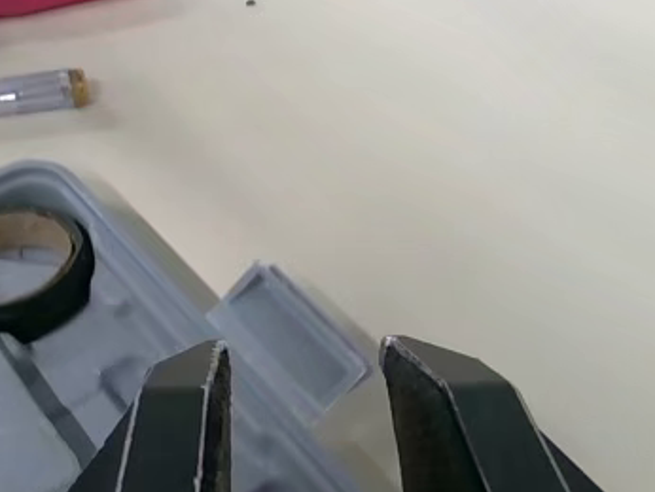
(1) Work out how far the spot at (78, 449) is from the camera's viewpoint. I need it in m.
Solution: 0.164
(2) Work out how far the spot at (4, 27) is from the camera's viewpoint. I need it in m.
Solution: 0.296
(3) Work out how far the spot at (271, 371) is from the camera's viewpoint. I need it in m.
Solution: 0.174
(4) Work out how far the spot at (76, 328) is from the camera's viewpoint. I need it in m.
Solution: 0.186
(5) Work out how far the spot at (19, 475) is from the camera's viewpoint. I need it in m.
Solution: 0.151
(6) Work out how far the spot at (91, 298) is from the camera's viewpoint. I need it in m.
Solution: 0.194
